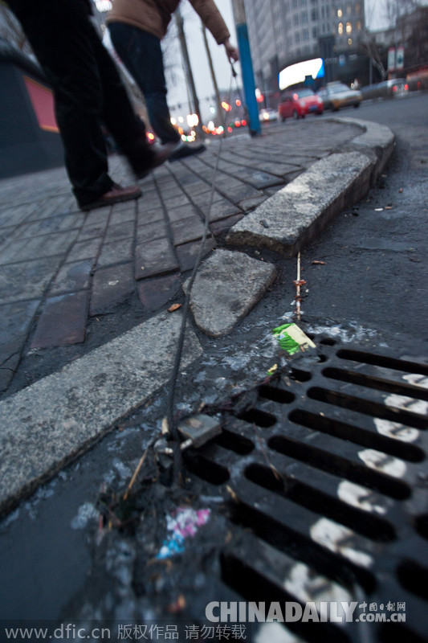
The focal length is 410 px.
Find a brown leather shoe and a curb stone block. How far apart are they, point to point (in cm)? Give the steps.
Brown leather shoe: at (114, 197), depth ≈ 179.7 cm
Curb stone block: at (306, 205), depth ≈ 120.0 cm
Gap in the image plane ≈ 73.1 cm
Depth gap = 179.7 - 120.0 = 59.7 cm
Distance = sqrt(gap in the image plane^2 + depth gap^2) = sqrt(73.1^2 + 59.7^2) = 94.4 cm
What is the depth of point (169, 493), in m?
0.57
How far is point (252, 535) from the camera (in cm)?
52.1
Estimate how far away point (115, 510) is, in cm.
57.2
